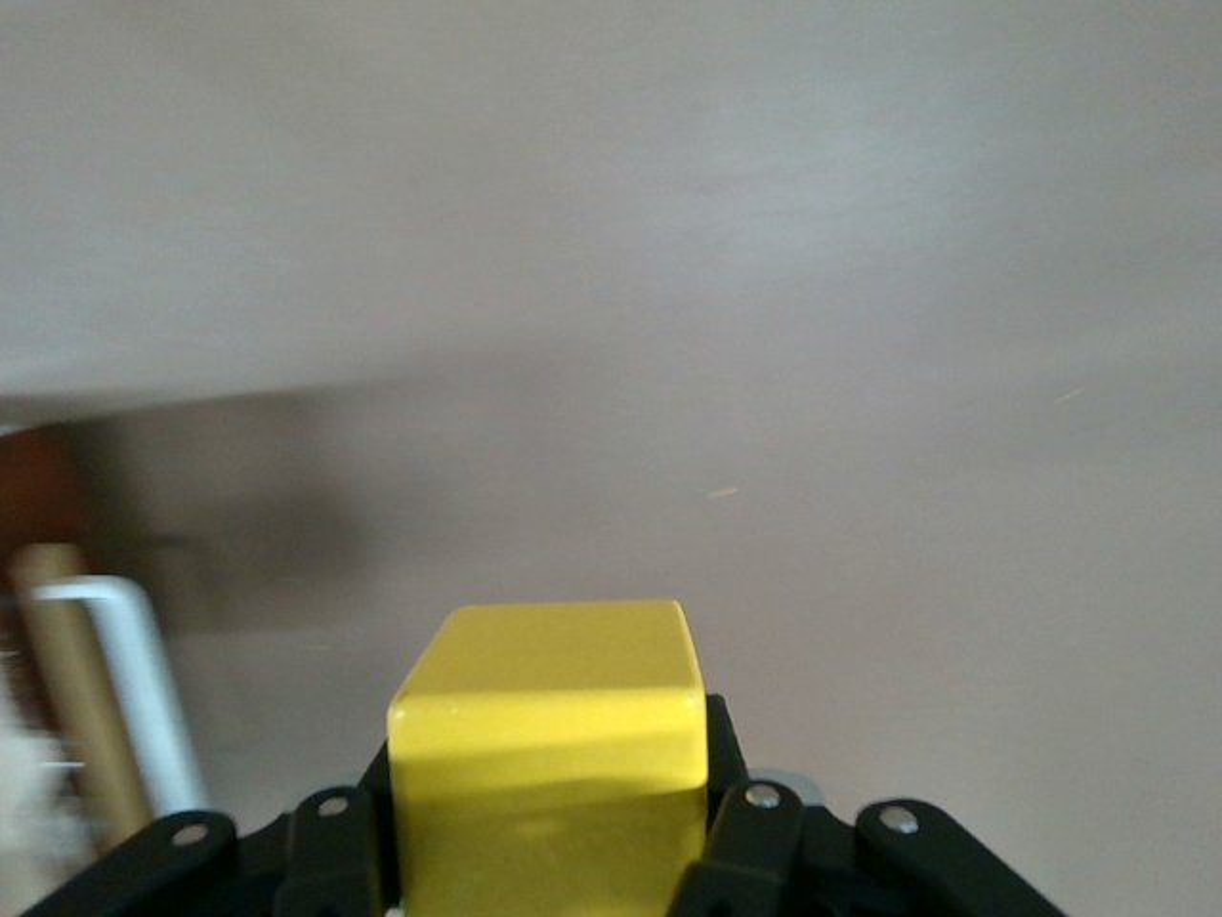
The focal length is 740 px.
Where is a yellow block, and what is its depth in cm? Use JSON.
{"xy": [545, 725], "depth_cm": 11.8}
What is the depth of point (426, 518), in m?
0.505
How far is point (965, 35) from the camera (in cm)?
43.5
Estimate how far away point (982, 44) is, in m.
0.436
